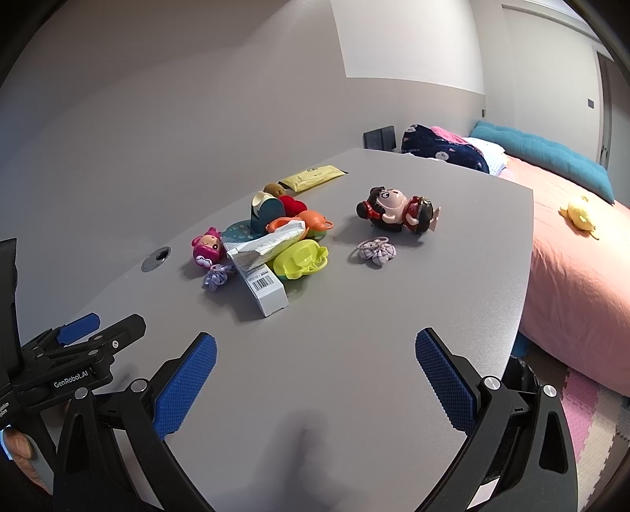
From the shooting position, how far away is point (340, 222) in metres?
0.335

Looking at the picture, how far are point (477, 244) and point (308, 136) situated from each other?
17.72 inches

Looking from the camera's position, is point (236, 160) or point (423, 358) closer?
point (423, 358)

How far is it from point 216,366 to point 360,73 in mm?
769

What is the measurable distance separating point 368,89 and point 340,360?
74.3cm

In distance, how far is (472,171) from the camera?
42.7cm

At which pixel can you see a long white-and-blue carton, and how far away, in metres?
[264,283], 0.224 metres

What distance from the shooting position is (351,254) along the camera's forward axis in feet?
0.913

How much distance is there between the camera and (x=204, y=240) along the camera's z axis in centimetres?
29.2

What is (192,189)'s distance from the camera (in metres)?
0.396

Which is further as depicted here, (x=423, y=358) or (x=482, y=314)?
(x=482, y=314)

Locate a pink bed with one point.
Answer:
(571, 256)

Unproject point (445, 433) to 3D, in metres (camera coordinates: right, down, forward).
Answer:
(0.089, 0.115, 0.118)

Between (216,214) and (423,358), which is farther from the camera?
(216,214)

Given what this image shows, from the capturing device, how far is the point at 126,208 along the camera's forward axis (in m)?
0.317

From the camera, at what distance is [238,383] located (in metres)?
0.176

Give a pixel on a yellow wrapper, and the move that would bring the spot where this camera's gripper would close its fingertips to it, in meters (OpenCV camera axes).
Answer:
(312, 175), offset (-0.006, -0.208, 0.311)

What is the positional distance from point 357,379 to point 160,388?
14.0 cm

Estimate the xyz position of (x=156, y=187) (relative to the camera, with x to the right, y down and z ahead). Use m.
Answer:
(-0.278, -0.136, 0.343)

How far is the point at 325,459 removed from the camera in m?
0.123
